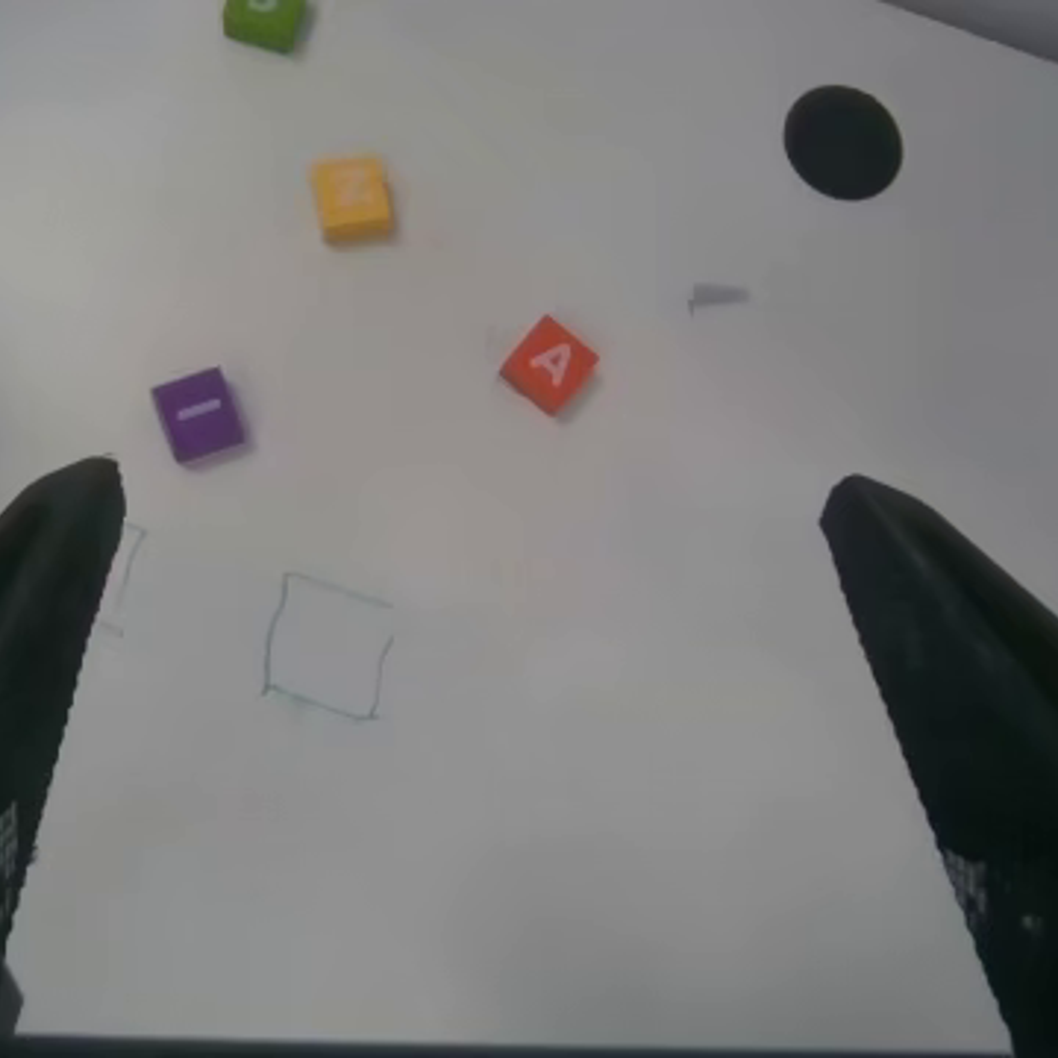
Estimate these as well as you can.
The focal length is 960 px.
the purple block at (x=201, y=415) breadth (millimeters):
29
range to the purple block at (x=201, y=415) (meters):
0.384
